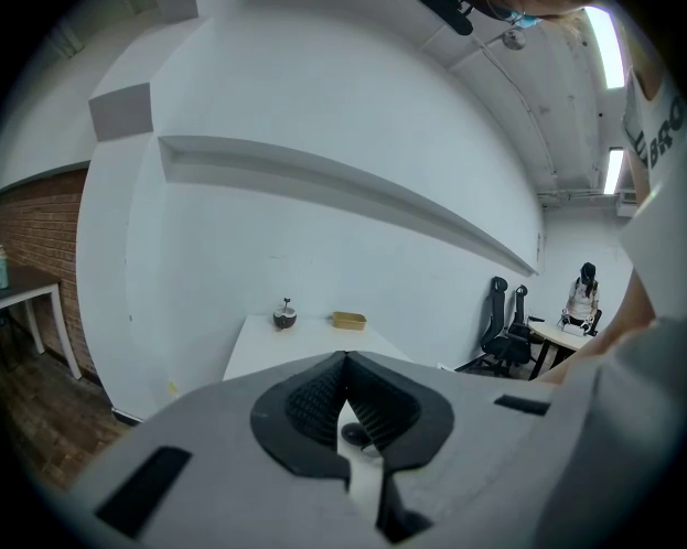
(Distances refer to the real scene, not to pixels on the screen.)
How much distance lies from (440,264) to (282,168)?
1187 millimetres

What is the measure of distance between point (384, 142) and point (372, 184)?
0.223m

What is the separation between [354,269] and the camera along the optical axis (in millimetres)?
896

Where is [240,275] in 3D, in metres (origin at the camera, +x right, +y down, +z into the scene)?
(-0.476, 0.004, 0.703)

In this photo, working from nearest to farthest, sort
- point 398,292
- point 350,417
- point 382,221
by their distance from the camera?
point 350,417 < point 382,221 < point 398,292

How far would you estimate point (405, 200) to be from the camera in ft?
2.979

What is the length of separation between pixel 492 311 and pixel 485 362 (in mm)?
931

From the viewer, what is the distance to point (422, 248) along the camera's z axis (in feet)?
3.438

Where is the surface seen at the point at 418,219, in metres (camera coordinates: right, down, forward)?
(0.489, -0.356, 1.001)

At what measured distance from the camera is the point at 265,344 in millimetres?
536

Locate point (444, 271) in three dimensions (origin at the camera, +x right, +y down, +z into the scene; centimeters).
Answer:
(78.0, -1.8, 116.6)

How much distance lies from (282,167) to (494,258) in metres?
2.163

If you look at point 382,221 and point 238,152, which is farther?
point 382,221

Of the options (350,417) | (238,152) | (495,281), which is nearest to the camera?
(350,417)

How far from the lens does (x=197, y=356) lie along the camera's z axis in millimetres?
668

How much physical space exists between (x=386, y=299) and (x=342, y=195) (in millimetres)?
653

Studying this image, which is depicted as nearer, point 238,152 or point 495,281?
point 238,152

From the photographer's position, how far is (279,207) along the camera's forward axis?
0.715 meters

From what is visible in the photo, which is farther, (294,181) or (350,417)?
(294,181)

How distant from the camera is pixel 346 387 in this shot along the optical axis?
3.87 inches

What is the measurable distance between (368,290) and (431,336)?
775 mm

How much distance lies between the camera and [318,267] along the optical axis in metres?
0.826

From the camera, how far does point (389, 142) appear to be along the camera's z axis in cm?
68.8
